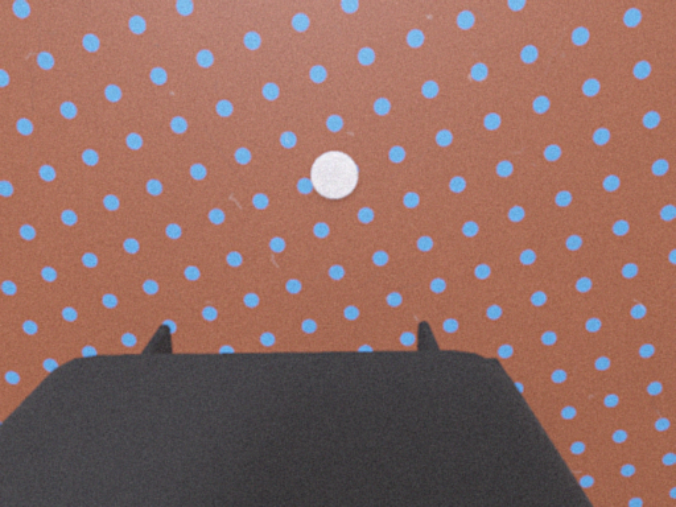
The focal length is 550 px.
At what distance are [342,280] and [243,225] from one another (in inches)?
2.24

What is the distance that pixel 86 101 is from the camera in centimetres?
25.5

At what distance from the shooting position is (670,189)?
26.3 cm

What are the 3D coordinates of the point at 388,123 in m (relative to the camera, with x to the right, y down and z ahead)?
(0.024, -0.061, 0.256)

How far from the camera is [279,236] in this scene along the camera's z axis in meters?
0.272

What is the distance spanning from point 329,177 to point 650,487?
0.827ft

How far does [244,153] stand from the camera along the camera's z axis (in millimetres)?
261

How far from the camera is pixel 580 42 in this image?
245 millimetres

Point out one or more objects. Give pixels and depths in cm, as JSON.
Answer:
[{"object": "coin", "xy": [334, 174], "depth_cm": 26.1}]

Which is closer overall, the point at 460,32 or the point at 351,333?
the point at 460,32

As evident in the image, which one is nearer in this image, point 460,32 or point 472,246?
point 460,32

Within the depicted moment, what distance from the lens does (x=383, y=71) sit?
0.250 m

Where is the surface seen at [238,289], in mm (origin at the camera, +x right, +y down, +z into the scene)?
(-51, 19, 280)

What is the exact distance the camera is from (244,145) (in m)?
0.260

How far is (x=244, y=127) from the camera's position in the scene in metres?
0.258

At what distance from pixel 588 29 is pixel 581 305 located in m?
0.132

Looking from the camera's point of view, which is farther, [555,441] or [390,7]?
[555,441]

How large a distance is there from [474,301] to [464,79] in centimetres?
10.9
